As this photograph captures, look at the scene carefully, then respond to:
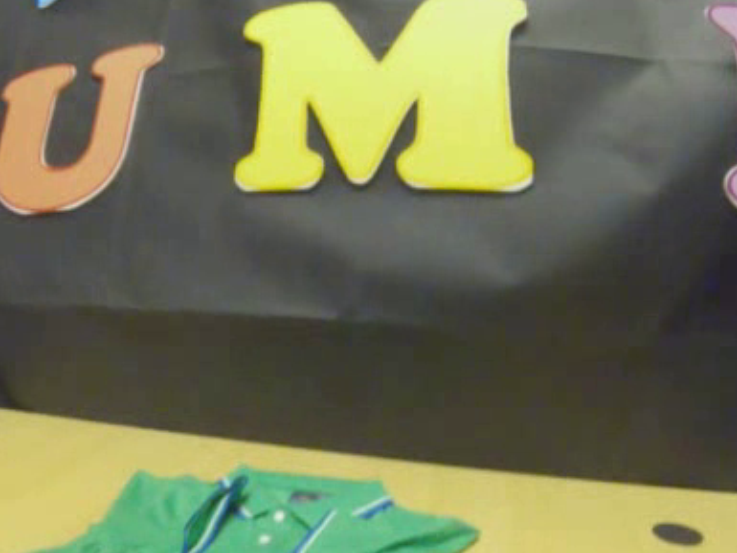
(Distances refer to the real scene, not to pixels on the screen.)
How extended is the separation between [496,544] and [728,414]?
13.26 inches

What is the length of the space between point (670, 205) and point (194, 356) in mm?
584

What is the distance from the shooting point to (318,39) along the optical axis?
0.746 m

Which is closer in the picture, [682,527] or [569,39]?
[682,527]

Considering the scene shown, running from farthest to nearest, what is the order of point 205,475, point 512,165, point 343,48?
point 343,48, point 512,165, point 205,475

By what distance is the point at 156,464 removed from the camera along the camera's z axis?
614 millimetres

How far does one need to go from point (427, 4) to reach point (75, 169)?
528 millimetres

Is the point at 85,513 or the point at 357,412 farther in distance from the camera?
the point at 357,412

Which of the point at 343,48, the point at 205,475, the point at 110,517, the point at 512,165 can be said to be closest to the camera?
the point at 110,517

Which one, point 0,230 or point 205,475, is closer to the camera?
point 205,475

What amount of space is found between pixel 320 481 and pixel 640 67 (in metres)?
0.640

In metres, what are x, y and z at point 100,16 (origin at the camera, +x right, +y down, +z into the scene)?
(-0.402, -0.513, 0.845)

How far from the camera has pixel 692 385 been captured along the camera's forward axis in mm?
597

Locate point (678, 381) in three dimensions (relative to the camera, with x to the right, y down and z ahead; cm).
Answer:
(34.0, 10.9, 60.2)

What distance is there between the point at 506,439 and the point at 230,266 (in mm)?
392

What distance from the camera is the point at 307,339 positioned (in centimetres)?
69.3

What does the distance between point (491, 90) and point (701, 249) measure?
0.988 ft

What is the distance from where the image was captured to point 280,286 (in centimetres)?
70.5

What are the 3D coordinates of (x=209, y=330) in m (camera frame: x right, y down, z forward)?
(-0.190, 0.069, 0.718)

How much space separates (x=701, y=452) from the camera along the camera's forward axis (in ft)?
1.968

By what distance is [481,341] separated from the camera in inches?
25.58

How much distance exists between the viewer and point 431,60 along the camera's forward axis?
70.1cm

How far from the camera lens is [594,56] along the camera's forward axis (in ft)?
2.125
